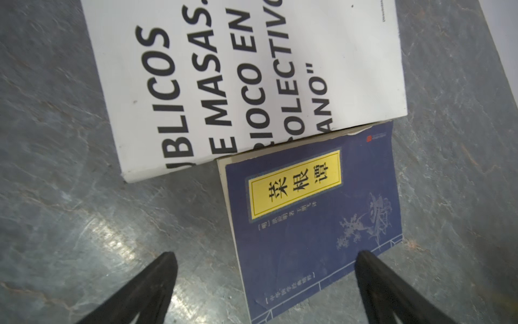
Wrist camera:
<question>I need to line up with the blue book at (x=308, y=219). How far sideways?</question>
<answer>0.04 m right</answer>
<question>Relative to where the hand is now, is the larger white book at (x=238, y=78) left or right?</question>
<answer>left</answer>
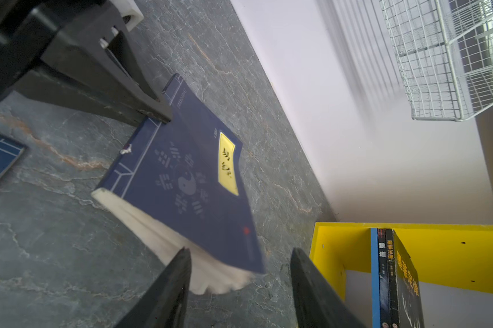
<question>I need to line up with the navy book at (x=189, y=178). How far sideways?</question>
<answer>0.04 m left</answer>
